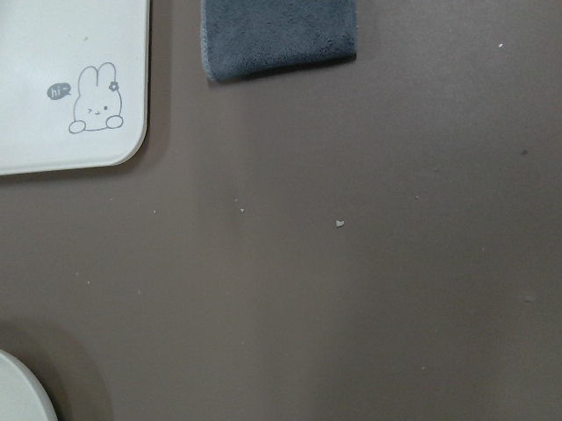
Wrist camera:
**Question:** How far is point 410,331 from me, looking through this camera?
**Answer:** approx. 27.5cm

**Question:** What depth does the camera see point 198,256 at?
**Answer:** approx. 32.8cm

**Question:** Point 198,256 to point 410,331, how far?
**Answer:** approx. 16.9cm

**Question:** Is point 135,96 farther from the camera than point 336,361?
**Answer:** yep

**Question:** Distance of point 270,238 from the lens?
**Answer:** approx. 31.1cm

**Question:** From where this photo was taken, how far away is point 174,294?
**Answer:** approx. 33.2cm

**Question:** Depth reading at point 498,129?
**Answer:** approx. 27.0cm

